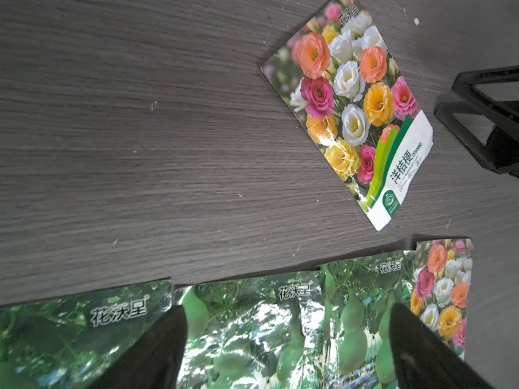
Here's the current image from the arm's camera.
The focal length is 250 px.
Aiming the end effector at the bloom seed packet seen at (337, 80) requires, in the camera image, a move up.
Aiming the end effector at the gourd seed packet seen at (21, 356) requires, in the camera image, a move down.
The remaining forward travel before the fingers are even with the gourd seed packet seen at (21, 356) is 1.1 cm.
